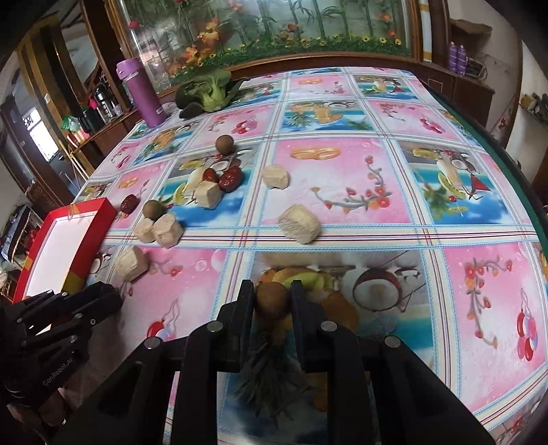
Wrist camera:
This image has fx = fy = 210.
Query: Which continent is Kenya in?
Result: Kenya is in Africa.
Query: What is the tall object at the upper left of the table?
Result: A purple bottle
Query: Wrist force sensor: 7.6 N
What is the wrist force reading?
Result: The wrist force sensor reads 7.6 N.
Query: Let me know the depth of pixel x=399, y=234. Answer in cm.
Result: Approx. 13.2 centimeters
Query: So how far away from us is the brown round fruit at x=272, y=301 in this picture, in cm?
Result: Approx. 10.4 centimeters
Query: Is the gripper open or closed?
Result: The gripper looks mostly closed, with its fingertips around a small brown round object.
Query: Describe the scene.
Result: A table is covered with a colourful cloth patterned with squares of fruit and flowers. Small brown, dark red and pale tan objects are scattered across it, with a leafy green item near the far edge. Black gripper parts are visible in the foreground, and a window with plants is behind the table.
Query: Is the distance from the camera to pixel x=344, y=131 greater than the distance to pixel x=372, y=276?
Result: Yes
